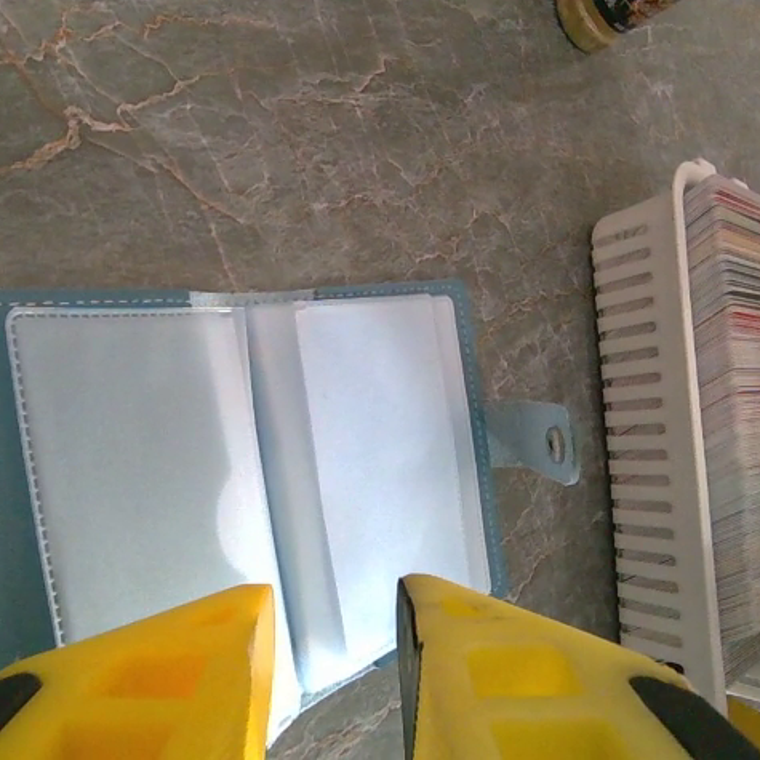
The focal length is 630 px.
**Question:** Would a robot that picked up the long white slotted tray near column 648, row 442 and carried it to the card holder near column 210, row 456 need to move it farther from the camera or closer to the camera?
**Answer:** closer

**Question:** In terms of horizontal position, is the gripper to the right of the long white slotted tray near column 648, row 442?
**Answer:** No.

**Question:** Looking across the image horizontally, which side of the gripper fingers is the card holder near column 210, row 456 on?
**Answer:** left

